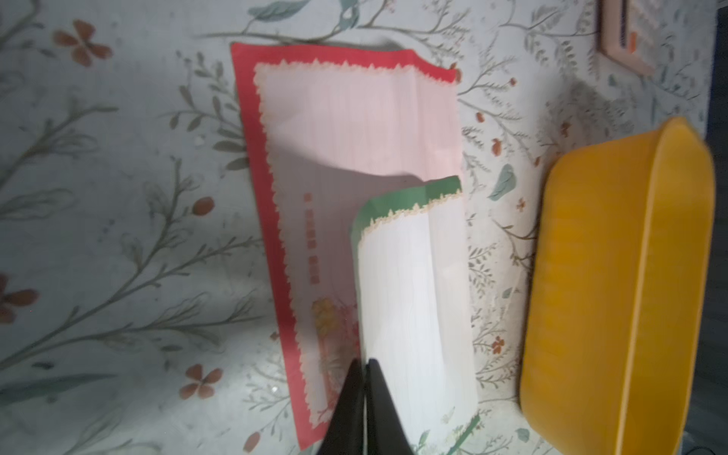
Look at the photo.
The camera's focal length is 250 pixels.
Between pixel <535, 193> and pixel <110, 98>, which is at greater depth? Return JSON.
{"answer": "pixel <535, 193>"}
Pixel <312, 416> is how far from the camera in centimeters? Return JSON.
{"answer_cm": 12}
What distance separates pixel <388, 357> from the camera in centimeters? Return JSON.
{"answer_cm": 13}
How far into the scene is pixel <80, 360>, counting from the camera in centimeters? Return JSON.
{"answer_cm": 8}
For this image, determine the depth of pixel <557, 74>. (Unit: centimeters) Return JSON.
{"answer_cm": 21}
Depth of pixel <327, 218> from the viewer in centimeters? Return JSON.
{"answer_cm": 12}
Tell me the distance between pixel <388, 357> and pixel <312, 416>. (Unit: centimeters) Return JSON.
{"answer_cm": 4}
